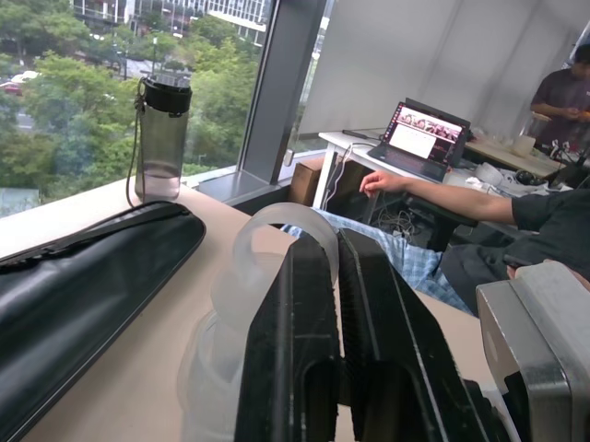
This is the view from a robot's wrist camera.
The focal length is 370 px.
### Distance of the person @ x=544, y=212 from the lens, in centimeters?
Approximately 93.2cm.

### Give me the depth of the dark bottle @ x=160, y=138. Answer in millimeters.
The depth is 496mm.

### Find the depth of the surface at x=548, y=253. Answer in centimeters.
I'd estimate 86.5cm.

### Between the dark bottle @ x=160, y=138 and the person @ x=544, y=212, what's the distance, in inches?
Just about 36.5in.

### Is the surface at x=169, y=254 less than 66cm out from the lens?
yes

